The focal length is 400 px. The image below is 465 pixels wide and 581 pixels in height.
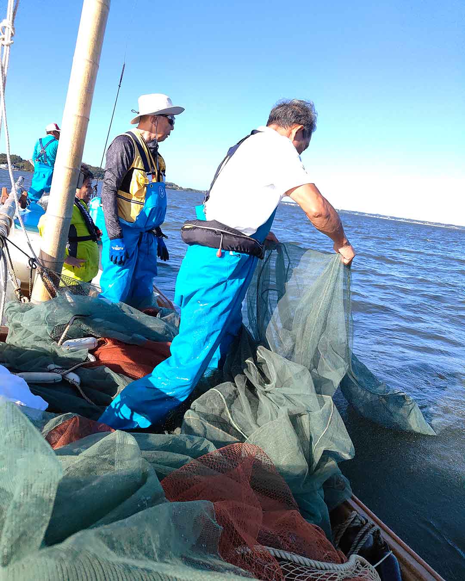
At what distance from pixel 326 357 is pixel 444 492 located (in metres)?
1.56

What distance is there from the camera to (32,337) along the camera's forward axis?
339 centimetres

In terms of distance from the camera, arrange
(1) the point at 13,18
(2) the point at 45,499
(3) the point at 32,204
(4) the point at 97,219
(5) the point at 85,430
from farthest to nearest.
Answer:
(3) the point at 32,204 → (4) the point at 97,219 → (1) the point at 13,18 → (5) the point at 85,430 → (2) the point at 45,499

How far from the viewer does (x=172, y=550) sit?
1145 mm

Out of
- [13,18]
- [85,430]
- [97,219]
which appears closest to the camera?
[85,430]

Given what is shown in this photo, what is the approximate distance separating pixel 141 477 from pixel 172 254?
44.7 feet

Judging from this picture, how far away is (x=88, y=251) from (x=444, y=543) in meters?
4.57

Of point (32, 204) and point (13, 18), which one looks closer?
point (13, 18)

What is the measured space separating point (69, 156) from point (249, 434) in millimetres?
2843

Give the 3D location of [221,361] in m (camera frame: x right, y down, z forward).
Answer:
(-0.09, 0.58, 3.29)

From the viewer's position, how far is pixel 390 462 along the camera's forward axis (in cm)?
354

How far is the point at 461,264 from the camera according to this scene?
22.6 m

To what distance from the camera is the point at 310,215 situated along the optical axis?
2564mm

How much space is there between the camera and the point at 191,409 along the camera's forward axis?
8.48 feet

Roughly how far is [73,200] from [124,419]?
2.19 metres

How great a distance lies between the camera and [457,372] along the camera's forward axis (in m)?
6.06

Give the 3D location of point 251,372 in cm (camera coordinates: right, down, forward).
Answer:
(14, 59, 288)

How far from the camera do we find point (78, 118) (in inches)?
139

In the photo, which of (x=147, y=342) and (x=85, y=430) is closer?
(x=85, y=430)

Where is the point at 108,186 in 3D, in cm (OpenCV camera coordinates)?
(-118, -99, 386)

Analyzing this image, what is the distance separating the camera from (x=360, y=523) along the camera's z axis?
223cm

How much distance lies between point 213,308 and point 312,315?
0.81 metres

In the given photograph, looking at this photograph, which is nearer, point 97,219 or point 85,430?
point 85,430
